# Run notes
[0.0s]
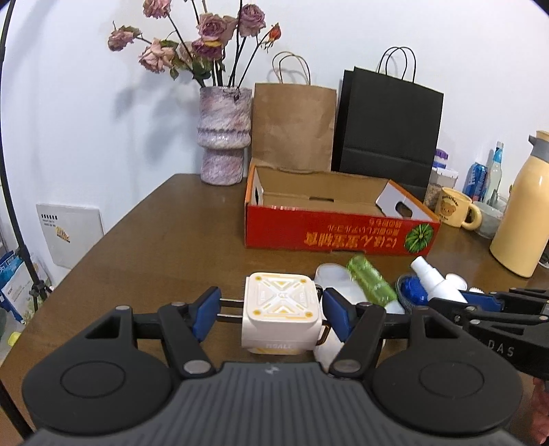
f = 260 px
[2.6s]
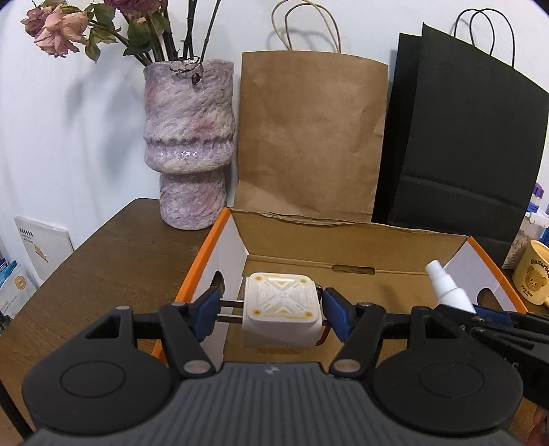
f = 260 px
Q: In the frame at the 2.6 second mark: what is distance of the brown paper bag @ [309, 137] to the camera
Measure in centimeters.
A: 32.1 cm
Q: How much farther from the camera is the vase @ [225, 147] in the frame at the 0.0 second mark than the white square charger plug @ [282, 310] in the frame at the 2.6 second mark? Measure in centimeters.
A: 43.0 cm
